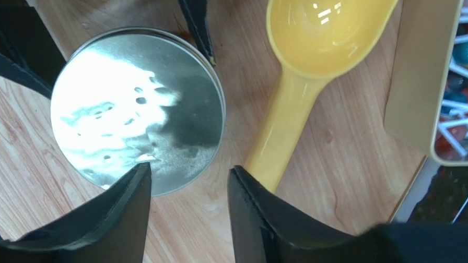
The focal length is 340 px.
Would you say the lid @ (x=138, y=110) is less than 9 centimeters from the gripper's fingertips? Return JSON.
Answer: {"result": true}
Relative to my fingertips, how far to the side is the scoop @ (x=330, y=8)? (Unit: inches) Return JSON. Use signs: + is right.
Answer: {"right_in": 3}
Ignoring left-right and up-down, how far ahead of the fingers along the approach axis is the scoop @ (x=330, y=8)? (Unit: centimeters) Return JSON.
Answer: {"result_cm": 9}
